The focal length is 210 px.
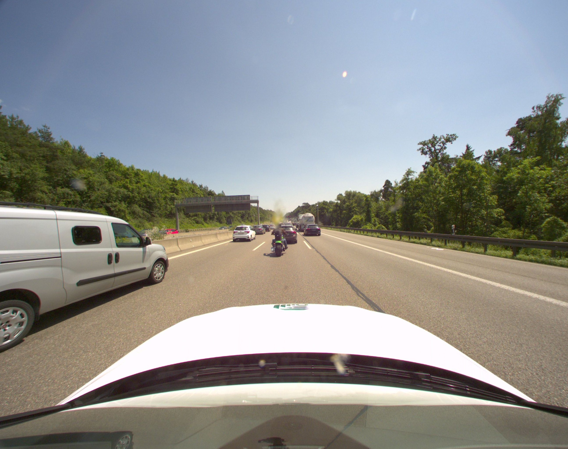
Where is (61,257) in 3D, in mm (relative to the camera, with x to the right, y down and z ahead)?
(-3539, 531, 3325)

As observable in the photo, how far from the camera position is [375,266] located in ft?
24.2

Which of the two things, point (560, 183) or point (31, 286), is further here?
point (560, 183)

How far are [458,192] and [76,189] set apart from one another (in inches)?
2342

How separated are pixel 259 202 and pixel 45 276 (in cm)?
5296

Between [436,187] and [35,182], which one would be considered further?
[35,182]

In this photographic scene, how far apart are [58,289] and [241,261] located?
5.97 metres

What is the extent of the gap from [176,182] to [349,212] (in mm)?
58758

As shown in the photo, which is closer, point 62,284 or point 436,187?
point 62,284

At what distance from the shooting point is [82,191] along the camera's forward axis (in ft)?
124

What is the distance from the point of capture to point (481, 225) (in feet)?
76.8

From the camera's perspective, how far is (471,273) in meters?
6.17

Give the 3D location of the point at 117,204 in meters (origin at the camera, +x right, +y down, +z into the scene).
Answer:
(-33.70, -3.76, 41.98)

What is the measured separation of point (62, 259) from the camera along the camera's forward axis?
336 cm

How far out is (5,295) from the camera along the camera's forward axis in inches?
110

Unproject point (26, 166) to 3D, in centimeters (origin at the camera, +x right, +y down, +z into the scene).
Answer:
(-3762, -803, 3054)

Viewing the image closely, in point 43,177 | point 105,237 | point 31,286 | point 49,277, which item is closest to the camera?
point 31,286

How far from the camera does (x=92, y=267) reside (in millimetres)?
3849

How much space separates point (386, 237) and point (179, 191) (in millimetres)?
75308

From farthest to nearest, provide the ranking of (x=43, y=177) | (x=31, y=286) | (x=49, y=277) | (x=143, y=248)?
1. (x=43, y=177)
2. (x=143, y=248)
3. (x=49, y=277)
4. (x=31, y=286)

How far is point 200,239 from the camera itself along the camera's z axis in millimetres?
16135

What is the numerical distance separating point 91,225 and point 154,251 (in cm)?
188

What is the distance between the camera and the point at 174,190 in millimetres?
70248
